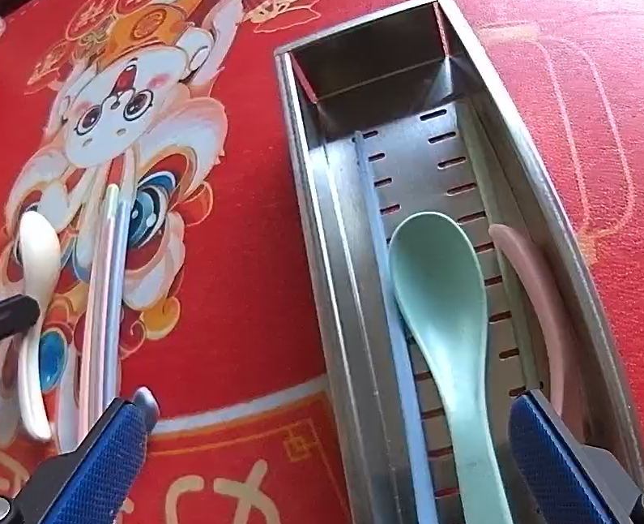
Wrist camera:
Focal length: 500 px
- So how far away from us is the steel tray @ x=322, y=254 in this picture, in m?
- 0.189 m
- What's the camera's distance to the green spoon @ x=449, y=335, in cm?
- 18.9 cm
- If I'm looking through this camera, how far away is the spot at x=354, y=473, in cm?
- 15.2 cm
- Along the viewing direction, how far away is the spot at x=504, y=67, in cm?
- 24.6 cm
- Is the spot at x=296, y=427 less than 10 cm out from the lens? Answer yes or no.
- No
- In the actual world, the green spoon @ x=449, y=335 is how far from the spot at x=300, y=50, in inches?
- 6.4 in
